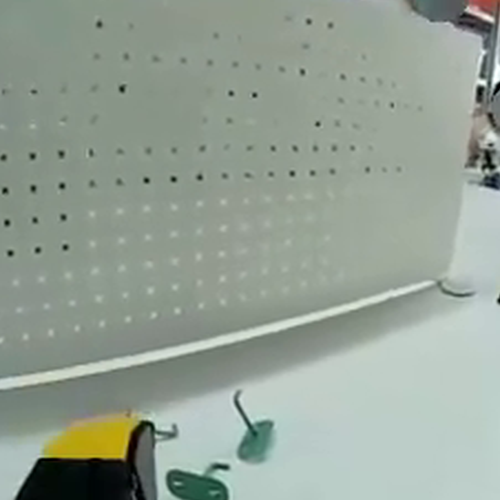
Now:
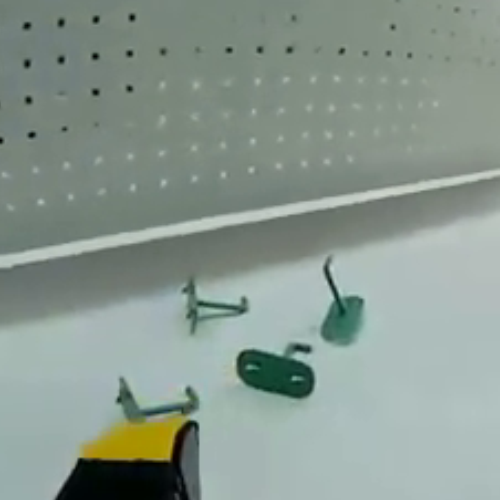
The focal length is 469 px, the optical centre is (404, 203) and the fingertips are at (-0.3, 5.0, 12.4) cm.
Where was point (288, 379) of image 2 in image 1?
[208, 494]
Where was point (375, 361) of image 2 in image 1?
[288, 476]
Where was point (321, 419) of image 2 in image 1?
out of view
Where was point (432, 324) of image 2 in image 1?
[336, 441]
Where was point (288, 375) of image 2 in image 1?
[207, 490]
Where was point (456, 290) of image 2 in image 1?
[361, 409]
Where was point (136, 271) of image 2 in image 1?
[81, 399]
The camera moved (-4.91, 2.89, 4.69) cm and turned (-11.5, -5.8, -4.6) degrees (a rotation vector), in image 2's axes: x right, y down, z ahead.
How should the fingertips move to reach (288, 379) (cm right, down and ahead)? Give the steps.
Match in image 1: (208, 494)
Lens distortion: too large to triangulate
Estimated depth: about 23.7 cm
Right of the camera: about -6.3 cm
Down from the camera: about 9.5 cm
From the fingertips = (right, down, depth) - fingertips = (-6.3, 9.5, 23.7) - (-0.3, 5.0, 12.4) = (-6.0, 4.5, 11.3) cm
Between the fingers? no
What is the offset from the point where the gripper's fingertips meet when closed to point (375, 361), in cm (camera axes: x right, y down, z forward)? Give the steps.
Match in image 1: (288, 476)
Lens distortion: too large to triangulate
Estimated depth: about 27.9 cm
Right of the camera: about -1.8 cm
Down from the camera: about 9.8 cm
From the fingertips = (right, down, depth) - fingertips = (-1.8, 9.8, 27.9) - (-0.3, 5.0, 12.4) = (-1.5, 4.8, 15.5) cm
Between the fingers? no
